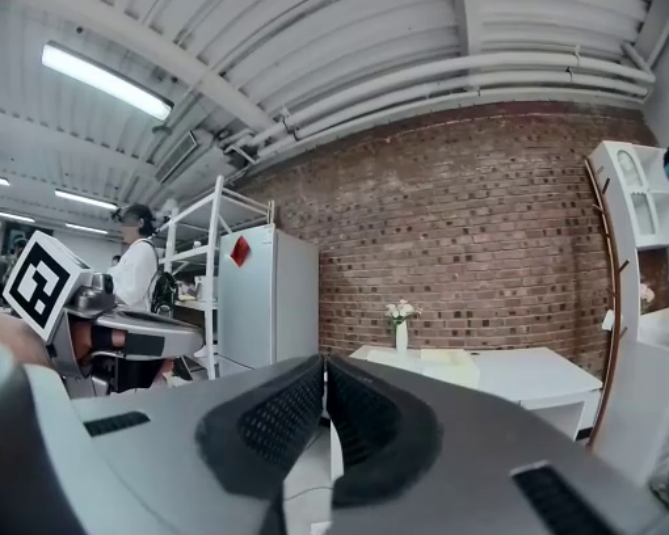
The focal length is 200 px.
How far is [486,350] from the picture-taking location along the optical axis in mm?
1016

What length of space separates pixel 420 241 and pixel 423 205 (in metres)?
0.264

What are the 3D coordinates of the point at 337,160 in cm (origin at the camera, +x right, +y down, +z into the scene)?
(3.4, -95.4, 162.8)

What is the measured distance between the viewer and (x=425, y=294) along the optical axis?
1238 mm

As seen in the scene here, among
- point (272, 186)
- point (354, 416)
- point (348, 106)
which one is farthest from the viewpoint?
point (272, 186)

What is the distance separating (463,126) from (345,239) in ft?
4.250

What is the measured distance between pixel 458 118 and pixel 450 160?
415 mm

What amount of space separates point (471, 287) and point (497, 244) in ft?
1.065

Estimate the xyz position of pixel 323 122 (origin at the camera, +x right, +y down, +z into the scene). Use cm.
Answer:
(-8.5, -119.0, 139.5)

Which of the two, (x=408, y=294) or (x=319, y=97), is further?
(x=319, y=97)

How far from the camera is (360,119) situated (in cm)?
134.9

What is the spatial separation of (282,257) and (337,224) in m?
0.612

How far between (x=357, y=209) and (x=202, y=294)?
147.2 centimetres

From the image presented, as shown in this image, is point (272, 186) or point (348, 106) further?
point (272, 186)

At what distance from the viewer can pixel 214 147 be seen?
66.45 inches

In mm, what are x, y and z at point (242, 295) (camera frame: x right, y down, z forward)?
(-556, 174, 1126)

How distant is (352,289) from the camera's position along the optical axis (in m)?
1.470

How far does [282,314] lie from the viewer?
3.664ft

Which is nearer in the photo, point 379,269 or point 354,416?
point 354,416

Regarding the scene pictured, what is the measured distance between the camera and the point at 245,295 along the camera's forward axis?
110.9 centimetres

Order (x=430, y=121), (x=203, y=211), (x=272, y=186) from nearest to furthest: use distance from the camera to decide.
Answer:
(x=430, y=121)
(x=203, y=211)
(x=272, y=186)

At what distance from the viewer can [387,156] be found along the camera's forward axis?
1.424 metres

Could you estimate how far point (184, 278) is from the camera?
1.869 m
